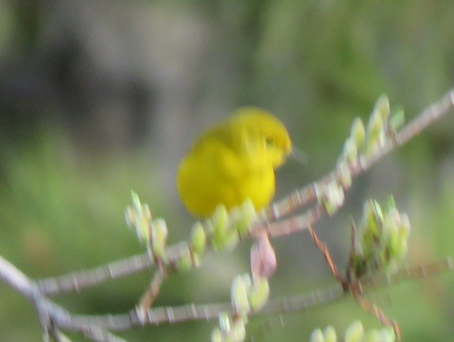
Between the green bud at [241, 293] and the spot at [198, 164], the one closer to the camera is the green bud at [241, 293].
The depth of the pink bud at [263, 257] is 412 millimetres.
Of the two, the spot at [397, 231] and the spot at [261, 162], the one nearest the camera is the spot at [397, 231].
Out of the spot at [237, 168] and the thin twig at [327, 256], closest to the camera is the thin twig at [327, 256].
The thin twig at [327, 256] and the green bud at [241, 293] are 51 millimetres apart.
